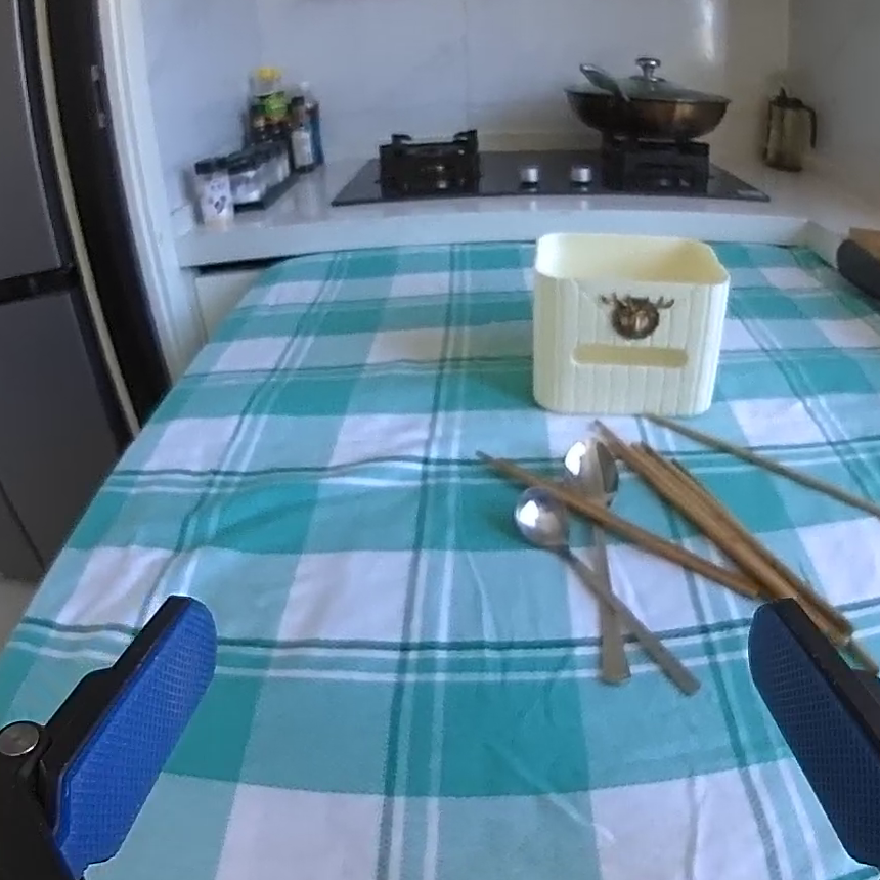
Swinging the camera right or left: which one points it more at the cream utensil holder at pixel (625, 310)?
right
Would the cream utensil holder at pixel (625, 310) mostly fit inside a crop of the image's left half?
no
